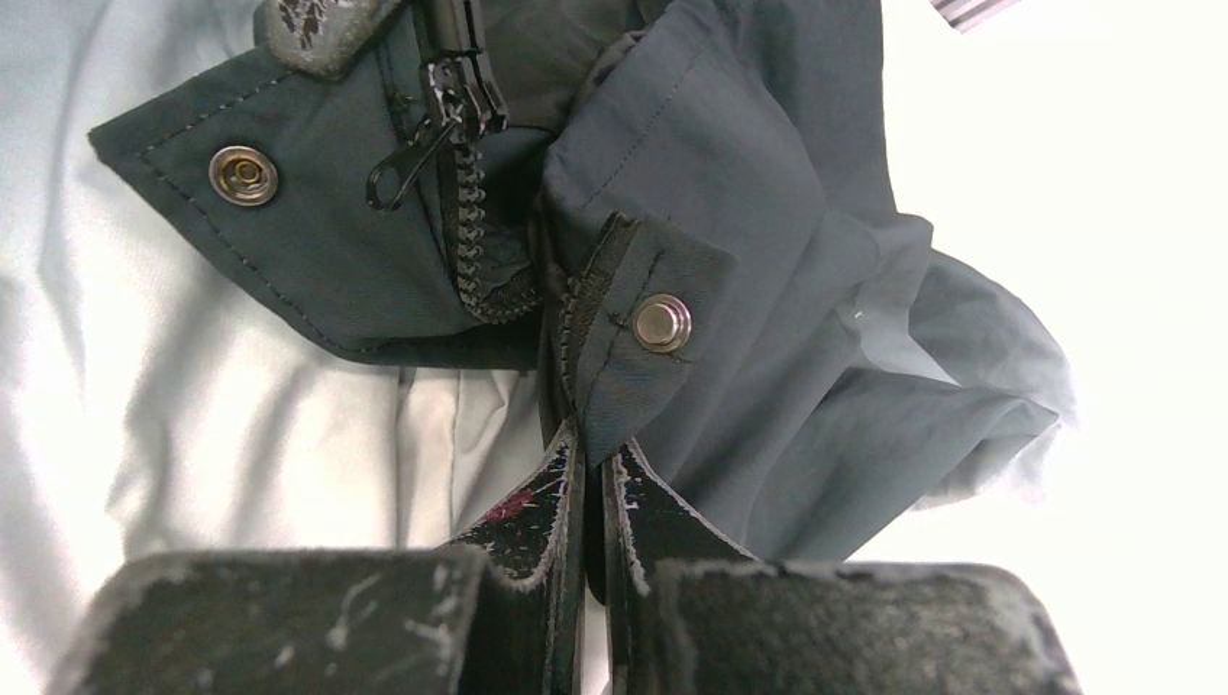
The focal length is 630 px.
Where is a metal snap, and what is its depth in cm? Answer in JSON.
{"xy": [662, 323], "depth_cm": 11.0}
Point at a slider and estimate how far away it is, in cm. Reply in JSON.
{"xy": [458, 86], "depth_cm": 9.1}
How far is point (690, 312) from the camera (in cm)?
11.2
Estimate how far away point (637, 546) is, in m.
0.08
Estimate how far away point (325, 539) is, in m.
0.14
